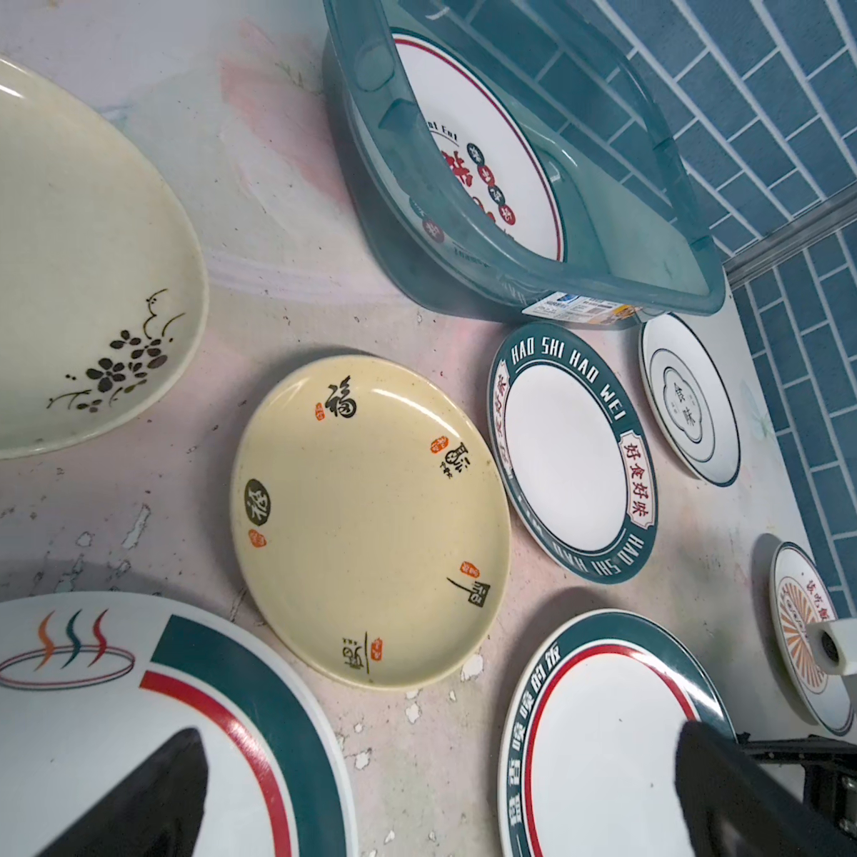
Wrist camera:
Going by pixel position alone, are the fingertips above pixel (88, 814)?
yes

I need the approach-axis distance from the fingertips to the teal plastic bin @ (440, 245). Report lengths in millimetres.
200

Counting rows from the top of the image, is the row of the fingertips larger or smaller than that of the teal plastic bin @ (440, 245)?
larger

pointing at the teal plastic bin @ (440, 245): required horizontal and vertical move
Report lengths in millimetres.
left by 1, up by 69

